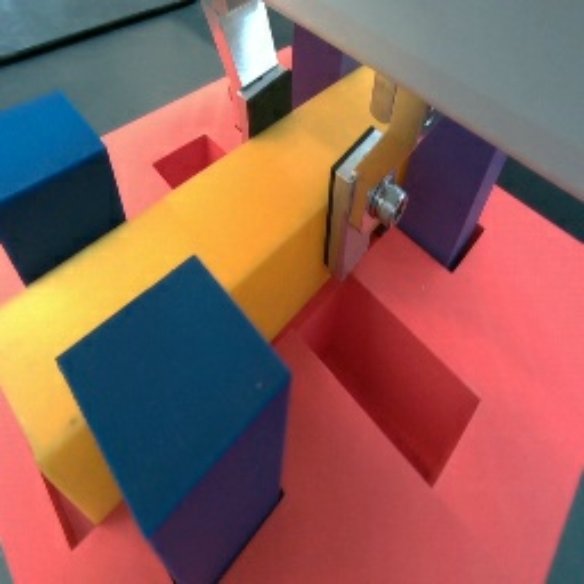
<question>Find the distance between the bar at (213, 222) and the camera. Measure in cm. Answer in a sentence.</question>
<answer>I'd estimate 10.7 cm.</answer>
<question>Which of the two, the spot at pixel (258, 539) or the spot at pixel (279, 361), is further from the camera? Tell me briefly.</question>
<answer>The spot at pixel (258, 539).</answer>
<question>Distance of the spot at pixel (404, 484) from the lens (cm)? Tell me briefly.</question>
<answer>Roughly 10.9 cm from the viewpoint.</answer>
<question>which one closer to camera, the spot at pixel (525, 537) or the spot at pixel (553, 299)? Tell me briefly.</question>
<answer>Should be the spot at pixel (525, 537).</answer>
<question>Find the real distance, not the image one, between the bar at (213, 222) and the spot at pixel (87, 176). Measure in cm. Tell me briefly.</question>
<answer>Just about 3.4 cm.</answer>
